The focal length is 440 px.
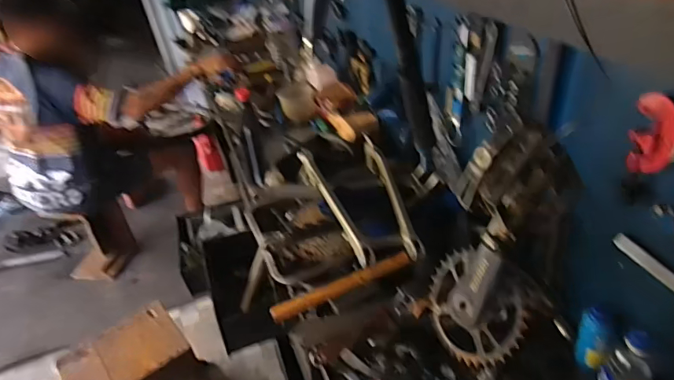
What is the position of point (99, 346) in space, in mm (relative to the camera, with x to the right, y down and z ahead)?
(-686, 461, 1447)

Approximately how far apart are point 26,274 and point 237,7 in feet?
5.419

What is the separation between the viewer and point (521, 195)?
1.258 ft

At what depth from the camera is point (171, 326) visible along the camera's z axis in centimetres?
147.5

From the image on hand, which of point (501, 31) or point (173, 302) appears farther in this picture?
point (173, 302)

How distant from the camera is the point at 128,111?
1790mm

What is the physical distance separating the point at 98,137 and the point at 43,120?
0.589 feet

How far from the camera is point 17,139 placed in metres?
1.873

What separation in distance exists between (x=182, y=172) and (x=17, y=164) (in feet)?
1.990

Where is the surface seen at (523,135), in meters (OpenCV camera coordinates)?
(0.164, -0.048, 0.363)

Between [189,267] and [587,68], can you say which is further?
[189,267]

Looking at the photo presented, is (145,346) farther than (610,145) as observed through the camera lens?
Yes

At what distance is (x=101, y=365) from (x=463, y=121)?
48.82 inches

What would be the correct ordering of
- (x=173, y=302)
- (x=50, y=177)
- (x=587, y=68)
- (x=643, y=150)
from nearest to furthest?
1. (x=643, y=150)
2. (x=587, y=68)
3. (x=50, y=177)
4. (x=173, y=302)

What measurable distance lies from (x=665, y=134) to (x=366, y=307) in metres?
0.587

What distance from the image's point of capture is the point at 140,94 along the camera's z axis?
5.738ft

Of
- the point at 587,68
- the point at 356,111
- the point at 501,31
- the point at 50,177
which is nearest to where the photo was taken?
the point at 587,68

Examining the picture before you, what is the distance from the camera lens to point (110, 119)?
1793 mm

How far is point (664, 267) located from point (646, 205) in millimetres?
83

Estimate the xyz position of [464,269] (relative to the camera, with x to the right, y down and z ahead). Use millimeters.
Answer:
(163, 100, 540)

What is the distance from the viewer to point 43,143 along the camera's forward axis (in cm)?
180.0

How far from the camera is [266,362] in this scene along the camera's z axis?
1.782 meters

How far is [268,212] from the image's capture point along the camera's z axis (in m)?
1.028
